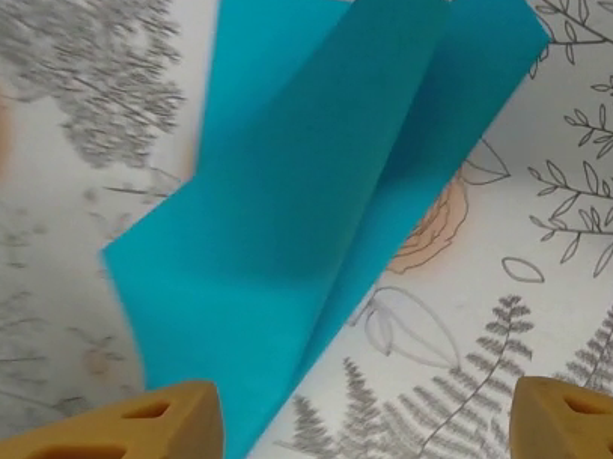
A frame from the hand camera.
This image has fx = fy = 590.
**Along the viewing direction, how far away is the spot at (113, 71)? Round it. Use a full sentence.**
Relative to the camera, the spot at (113, 71) sits at a depth of 7 in.

**Find the depth of the spot at (490, 238). Round it. Use a full sentence.**
The distance between the lens and the spot at (490, 238) is 5 in.

**how far away is the spot at (14, 119) from the spot at (261, 458)
Round it. Use a full sentence.**
The distance of the spot at (261, 458) from the spot at (14, 119) is about 5 in.

**How far is the spot at (387, 386) located from the spot at (601, 142)? Round it. Use a full sentence.**
The actual distance between the spot at (387, 386) and the spot at (601, 142) is close to 3 in.

**For this photo, is the spot at (387, 386) or the spot at (261, 458) closer to the camera? Use a full sentence.**
Of the two, the spot at (387, 386) and the spot at (261, 458), the one nearest the camera is the spot at (387, 386).

**Where along the depth axis is the spot at (14, 119), counting from the camera? Round it. Use a full sentence.**
The distance from the camera to the spot at (14, 119) is 8 in.

**Relative to the camera, is the spot at (601, 142) nearer than the spot at (104, 360)? Reply YES or NO.**
YES

